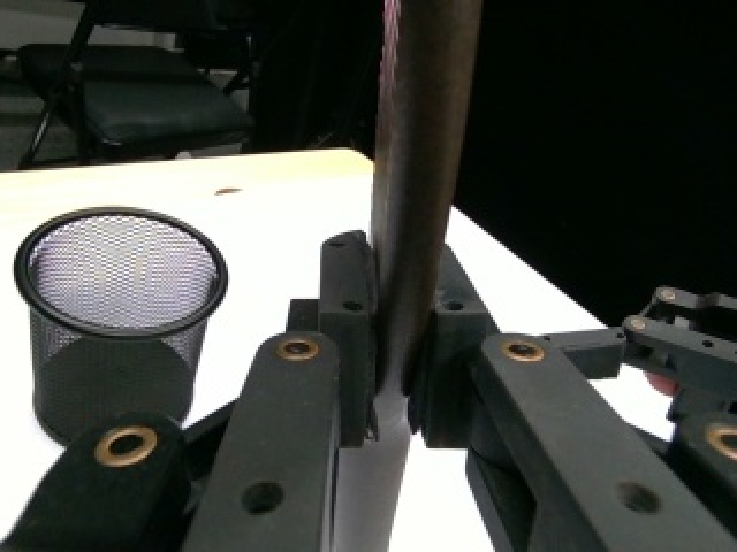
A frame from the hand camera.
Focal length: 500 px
The camera sees the point at (491, 293) at a depth of 0.502 metres.
From the viewpoint of this photo, the point at (118, 210) is 0.248 metres away.
The actual distance between the point at (65, 194) and the point at (643, 403) is close to 0.536 metres.
The point at (65, 194) has a depth from the camera of 0.420 metres.
The photo places the point at (330, 267) at a depth of 0.098 metres.
In camera coordinates, the point at (643, 403) has a depth of 0.446 metres.
Between the point at (17, 334) and the point at (436, 419), the object deeper in the scene is the point at (17, 334).
The estimated distance from the point at (491, 293) to the point at (436, 419) is 0.429 metres.
